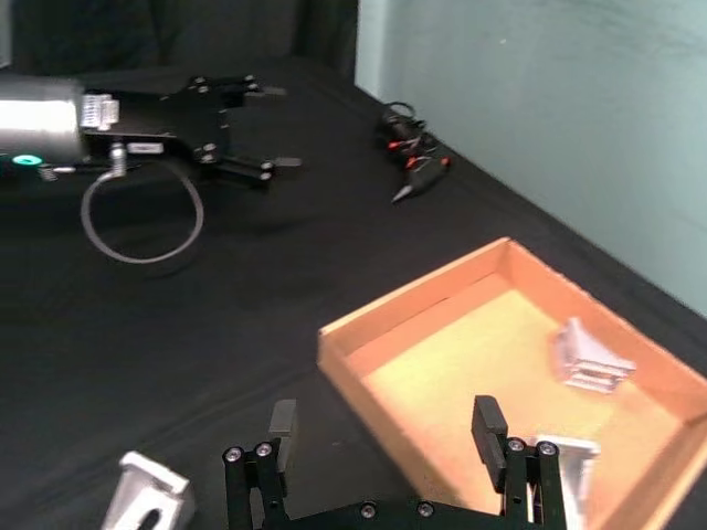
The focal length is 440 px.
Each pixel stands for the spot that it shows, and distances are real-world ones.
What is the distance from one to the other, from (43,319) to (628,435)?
42.6 centimetres

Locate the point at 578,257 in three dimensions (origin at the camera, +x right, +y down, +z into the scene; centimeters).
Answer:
(23.1, -0.8, 44.3)

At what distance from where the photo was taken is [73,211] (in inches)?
15.84

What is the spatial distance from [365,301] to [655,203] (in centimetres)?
54.1

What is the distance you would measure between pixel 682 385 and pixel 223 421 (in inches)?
12.60

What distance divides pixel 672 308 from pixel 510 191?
0.206 meters

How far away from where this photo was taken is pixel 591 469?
0.280 m

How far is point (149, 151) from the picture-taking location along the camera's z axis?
1.014ft

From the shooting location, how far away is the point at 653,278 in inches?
27.18

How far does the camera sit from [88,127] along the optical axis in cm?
28.4

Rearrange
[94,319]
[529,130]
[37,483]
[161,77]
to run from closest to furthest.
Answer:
1. [37,483]
2. [94,319]
3. [161,77]
4. [529,130]

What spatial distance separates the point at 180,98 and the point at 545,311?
34.3cm

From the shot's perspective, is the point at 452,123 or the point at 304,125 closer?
the point at 304,125

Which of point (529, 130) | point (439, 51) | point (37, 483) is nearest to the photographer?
point (37, 483)

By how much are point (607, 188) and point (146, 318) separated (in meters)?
0.699

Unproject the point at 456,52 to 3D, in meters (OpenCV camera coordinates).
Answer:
(0.206, -0.424, 0.858)

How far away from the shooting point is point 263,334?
32.9 cm

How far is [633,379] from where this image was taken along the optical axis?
1.097 ft

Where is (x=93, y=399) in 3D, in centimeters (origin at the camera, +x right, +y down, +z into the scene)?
(-16.6, 8.6, 27.6)

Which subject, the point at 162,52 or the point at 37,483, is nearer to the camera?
the point at 37,483

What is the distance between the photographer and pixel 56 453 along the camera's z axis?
25.1cm

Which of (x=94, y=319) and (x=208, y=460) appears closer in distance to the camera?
(x=208, y=460)

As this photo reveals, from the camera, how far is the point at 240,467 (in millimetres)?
132
